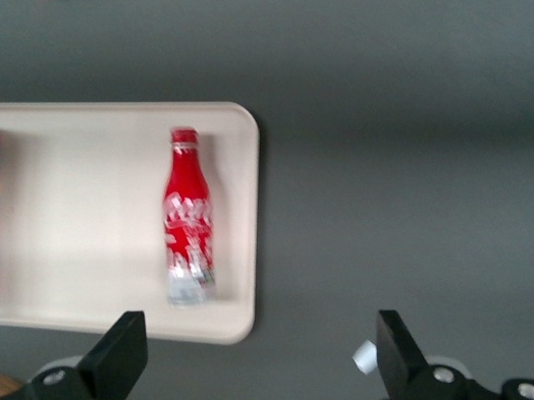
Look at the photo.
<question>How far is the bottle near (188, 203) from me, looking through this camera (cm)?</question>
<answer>42.2 cm</answer>
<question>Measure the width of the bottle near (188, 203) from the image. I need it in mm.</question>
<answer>50 mm</answer>
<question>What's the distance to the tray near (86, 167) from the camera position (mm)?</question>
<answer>478 mm</answer>
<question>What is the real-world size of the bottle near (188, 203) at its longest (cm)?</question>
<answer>19.5 cm</answer>
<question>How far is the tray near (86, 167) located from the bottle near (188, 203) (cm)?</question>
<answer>15.5 cm</answer>
